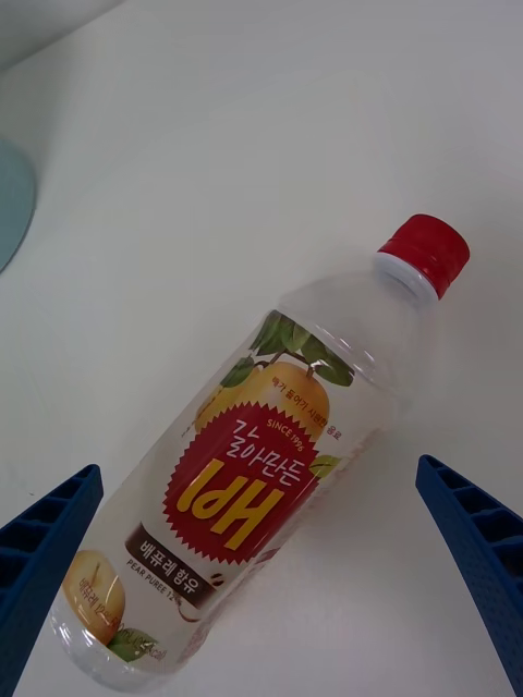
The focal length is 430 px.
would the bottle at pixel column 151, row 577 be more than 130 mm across No.
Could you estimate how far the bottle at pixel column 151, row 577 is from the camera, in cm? Approximately 14.7 cm.
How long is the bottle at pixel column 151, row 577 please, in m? Approximately 0.207 m.
